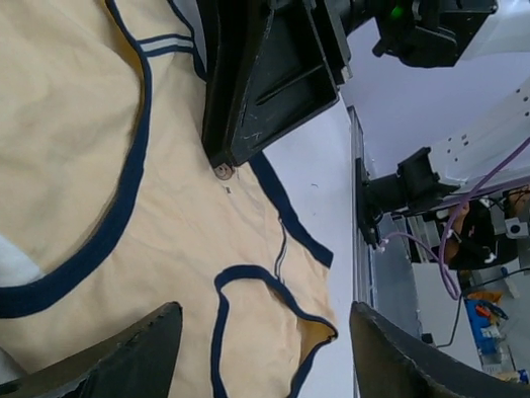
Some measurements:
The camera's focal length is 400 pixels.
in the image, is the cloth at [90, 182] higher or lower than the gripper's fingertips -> The cloth at [90, 182] is higher in the image.
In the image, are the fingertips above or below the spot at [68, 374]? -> The fingertips appear above the spot at [68, 374] in the image.
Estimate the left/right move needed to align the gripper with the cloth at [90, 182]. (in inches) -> That's 2.6 inches left.
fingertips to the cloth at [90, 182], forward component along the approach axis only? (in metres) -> I'd say 0.034 metres.
